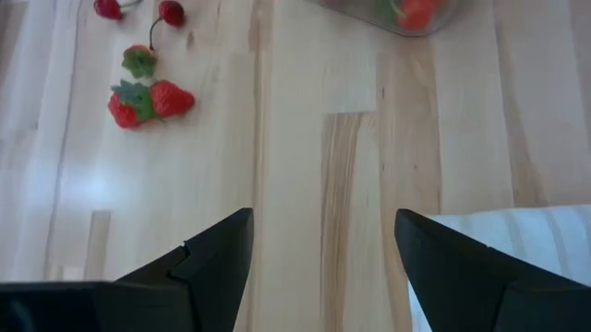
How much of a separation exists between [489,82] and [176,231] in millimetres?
275

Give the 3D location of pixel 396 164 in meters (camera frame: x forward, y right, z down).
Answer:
(0.223, 0.074, -0.003)

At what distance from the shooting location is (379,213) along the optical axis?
8.67 inches

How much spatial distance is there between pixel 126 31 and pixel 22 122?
0.505 feet

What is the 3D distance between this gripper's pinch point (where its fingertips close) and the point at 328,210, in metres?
0.122

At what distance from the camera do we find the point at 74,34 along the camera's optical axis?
1.078 ft

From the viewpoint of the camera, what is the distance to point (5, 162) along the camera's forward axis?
1.053ft

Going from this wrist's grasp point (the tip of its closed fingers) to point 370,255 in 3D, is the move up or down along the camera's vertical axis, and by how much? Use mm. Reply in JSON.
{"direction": "down", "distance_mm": 44}

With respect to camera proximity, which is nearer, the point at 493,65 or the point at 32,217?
the point at 493,65

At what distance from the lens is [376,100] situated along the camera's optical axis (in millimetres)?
235

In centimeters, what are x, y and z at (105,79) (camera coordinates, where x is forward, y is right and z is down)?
(30.7, -19.9, -9.3)

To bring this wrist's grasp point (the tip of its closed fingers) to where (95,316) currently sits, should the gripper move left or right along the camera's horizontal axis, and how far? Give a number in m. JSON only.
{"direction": "left", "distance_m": 0.035}

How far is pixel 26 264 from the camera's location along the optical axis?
0.957 feet

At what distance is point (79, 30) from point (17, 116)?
11.8 cm

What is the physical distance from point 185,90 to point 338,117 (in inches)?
5.49

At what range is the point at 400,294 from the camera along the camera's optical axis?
20.8cm

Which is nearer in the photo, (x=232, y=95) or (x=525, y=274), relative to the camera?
(x=525, y=274)

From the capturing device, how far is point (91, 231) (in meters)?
0.279

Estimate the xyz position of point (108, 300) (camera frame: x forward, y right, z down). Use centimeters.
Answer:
(3.7, -2.4, 1.7)

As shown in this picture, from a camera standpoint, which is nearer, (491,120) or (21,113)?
(491,120)

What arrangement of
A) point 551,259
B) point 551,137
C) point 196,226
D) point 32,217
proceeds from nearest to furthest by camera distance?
point 551,259 < point 551,137 < point 196,226 < point 32,217

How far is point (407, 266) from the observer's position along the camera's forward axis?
0.317 feet

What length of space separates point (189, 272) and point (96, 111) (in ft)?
1.027

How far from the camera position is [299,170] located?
24.1cm

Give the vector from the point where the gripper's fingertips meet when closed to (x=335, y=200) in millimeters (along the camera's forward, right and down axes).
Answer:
(120, 19, 5)

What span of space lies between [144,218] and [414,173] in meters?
0.232

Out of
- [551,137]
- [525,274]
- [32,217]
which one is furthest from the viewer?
[32,217]
